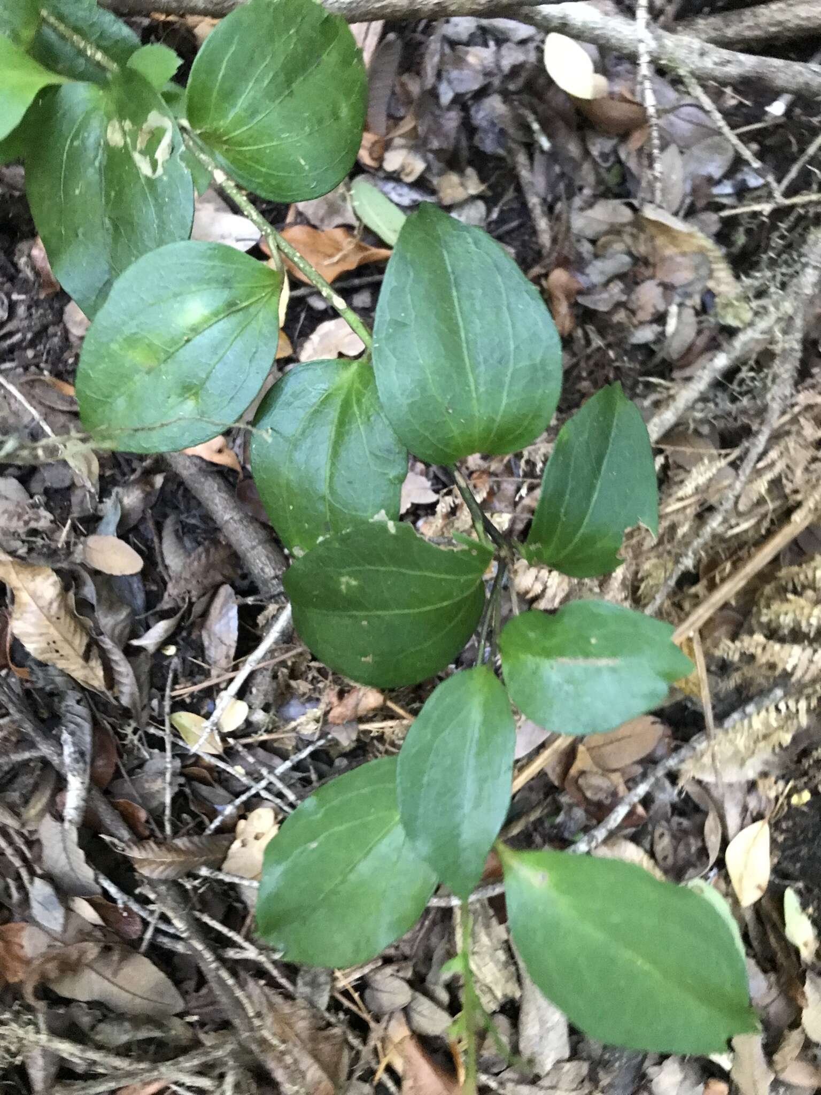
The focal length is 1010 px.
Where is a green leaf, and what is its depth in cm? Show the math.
Location: (626, 954)
Opposite edges: (499, 853), (751, 1031)
Apparent span = √((751 − 499)² + (1031 − 853)²) = 309 px
True span ≈ 6.8 cm
Depth = focal length × true span ÷ apparent span = 1010 × 6.8 ÷ 309 = 22.2 cm
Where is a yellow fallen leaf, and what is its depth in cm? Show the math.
Location: (749, 862)
Opposite edges: (744, 908), (753, 822)
Apparent span = √((753 − 744)² + (908 − 822)²) = 86 px
True span ≈ 2.7 cm
Depth = focal length × true span ÷ apparent span = 1010 × 2.7 ÷ 86 = 31.7 cm
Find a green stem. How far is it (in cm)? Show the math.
Location: (278, 240)
Opposite edges: (181, 126), (372, 343)
Apparent span = √((372 − 181)² + (343 − 126)²) = 289 px
True span ≈ 6.9 cm
Depth = focal length × true span ÷ apparent span = 1010 × 6.9 ÷ 289 = 24.1 cm
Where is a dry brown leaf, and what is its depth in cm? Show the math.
Location: (110, 979)
Opposite edges: (35, 964), (184, 1001)
Apparent span = √((184 − 35)² + (1001 − 964)²) = 154 px
True span ≈ 4.5 cm
Depth = focal length × true span ÷ apparent span = 1010 × 4.5 ÷ 154 = 29.5 cm
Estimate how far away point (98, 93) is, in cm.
23.6
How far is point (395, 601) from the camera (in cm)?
22.0
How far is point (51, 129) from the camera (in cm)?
23.8
